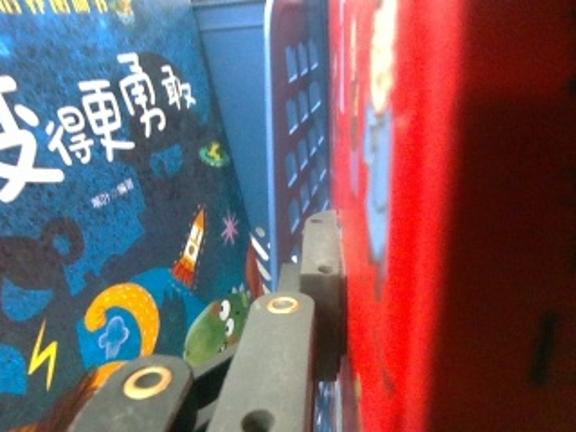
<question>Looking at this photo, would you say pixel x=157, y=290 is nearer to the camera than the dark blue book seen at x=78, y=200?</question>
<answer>No</answer>
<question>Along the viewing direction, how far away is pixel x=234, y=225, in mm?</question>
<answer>250 millimeters</answer>
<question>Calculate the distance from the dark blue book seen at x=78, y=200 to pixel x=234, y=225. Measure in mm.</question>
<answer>112 millimeters</answer>
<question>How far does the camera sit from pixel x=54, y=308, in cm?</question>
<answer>13.8 centimeters</answer>
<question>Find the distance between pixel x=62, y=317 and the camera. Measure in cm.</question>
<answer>14.1 centimeters</answer>
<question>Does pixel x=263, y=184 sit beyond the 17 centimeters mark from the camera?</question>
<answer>Yes</answer>
